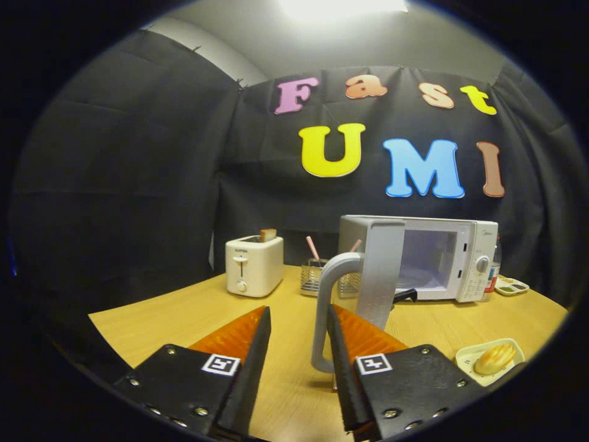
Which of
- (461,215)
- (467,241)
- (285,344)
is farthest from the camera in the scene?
(461,215)

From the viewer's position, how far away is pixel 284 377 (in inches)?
8.24

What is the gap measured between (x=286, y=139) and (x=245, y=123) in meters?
0.31

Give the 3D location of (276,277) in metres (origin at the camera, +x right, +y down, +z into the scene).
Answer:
(-0.057, 0.197, 0.593)

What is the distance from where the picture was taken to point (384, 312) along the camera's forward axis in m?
0.15

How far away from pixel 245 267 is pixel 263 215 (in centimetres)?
48.7

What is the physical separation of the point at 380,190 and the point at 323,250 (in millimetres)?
375

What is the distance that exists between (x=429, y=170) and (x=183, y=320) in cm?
99.3

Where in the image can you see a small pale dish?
[471, 356]

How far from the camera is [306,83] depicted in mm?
933

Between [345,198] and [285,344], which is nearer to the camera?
[285,344]

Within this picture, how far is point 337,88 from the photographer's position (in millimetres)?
862

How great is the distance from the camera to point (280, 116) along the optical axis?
96.5 centimetres

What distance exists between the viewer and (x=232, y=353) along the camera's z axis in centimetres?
7.5

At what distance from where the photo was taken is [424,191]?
0.68 meters

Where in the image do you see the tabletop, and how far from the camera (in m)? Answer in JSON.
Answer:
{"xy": [180, 307], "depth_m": 0.406}

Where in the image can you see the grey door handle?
[322,325]

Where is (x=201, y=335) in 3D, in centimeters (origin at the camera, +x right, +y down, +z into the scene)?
(-18.5, 25.2, 30.1)

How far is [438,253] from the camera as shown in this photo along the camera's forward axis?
0.50 meters

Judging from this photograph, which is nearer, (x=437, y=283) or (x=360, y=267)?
(x=360, y=267)

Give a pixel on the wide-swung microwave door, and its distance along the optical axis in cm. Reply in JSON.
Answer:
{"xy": [382, 276], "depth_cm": 15.5}
